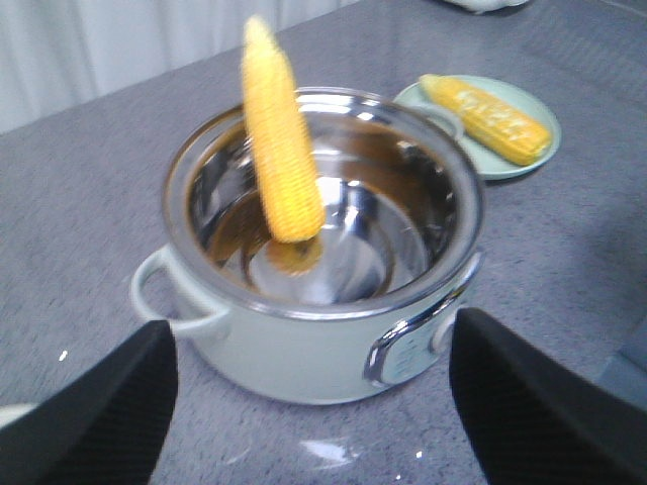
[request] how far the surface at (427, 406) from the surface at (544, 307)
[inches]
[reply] Roughly 5.9 in
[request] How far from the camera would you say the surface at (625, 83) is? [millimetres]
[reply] Roughly 709 mm
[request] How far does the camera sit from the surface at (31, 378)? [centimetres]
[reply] Roughly 39.2 cm
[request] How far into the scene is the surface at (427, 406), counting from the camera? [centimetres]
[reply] Roughly 38.7 cm
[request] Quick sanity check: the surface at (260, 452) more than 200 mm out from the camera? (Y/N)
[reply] Y
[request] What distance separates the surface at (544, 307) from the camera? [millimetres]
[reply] Roughly 451 mm
